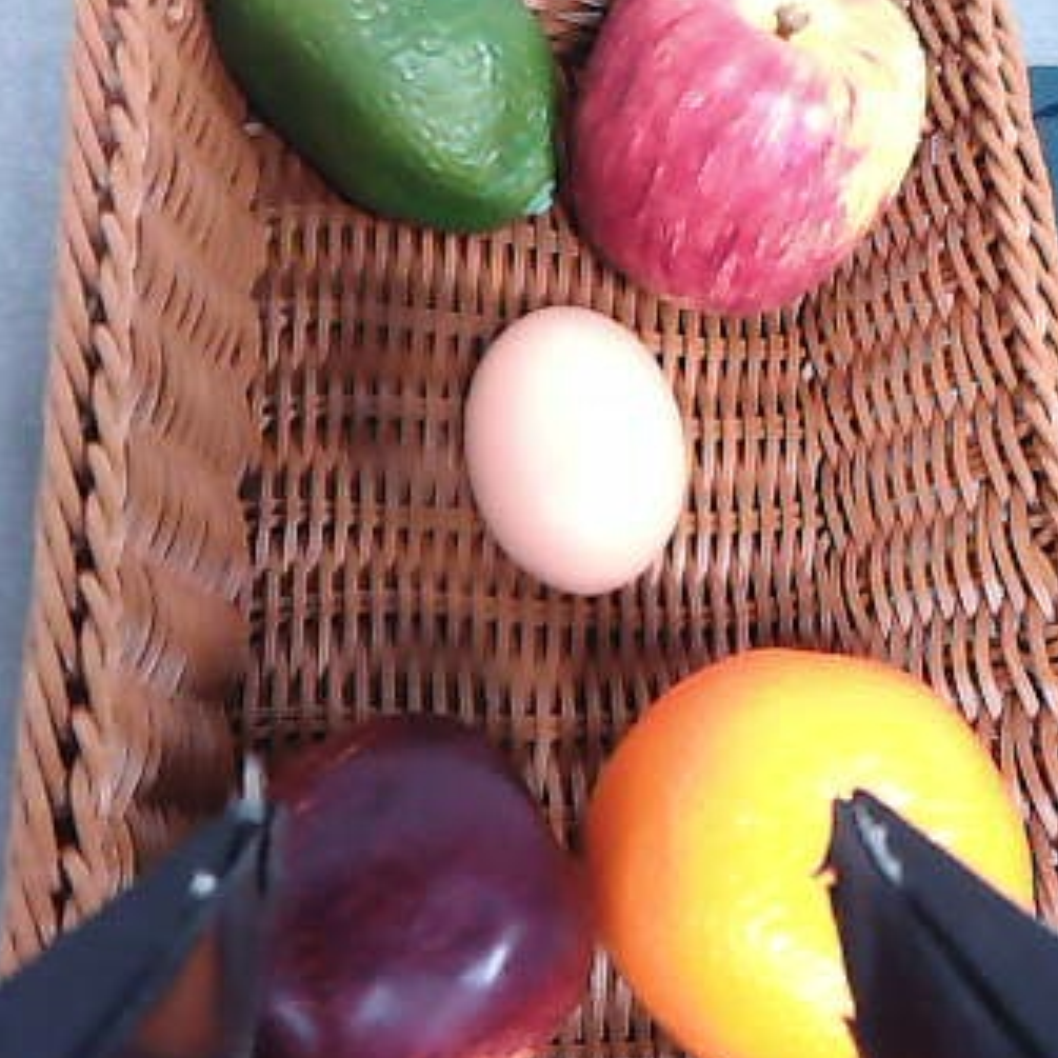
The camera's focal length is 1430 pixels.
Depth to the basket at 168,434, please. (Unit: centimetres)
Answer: roughly 25.5 cm
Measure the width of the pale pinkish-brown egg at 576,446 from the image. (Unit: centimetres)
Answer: roughly 4.4 cm
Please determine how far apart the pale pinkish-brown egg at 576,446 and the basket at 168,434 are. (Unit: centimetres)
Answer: roughly 7.5 cm
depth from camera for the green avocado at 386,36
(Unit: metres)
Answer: roughly 0.280 m
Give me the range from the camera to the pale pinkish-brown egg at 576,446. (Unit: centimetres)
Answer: roughly 27.5 cm
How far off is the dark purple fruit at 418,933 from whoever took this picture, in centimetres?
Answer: roughly 21.4 cm
